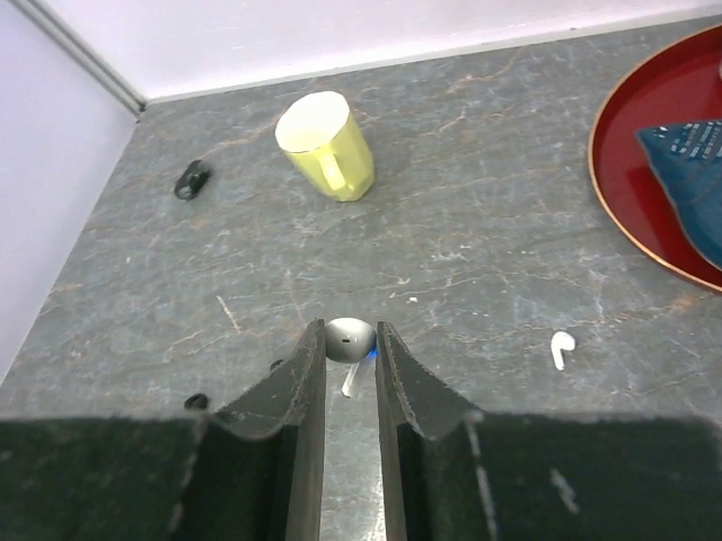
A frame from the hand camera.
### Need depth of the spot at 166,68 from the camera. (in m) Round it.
0.79 m.

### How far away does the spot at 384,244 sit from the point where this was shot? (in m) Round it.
Depth: 0.49 m.

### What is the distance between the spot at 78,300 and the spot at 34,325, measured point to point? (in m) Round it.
Approximately 0.09 m.

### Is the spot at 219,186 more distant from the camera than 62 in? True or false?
false

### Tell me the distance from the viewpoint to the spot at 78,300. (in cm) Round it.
66 cm or so.

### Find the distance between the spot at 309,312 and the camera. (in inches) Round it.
Around 19 in.

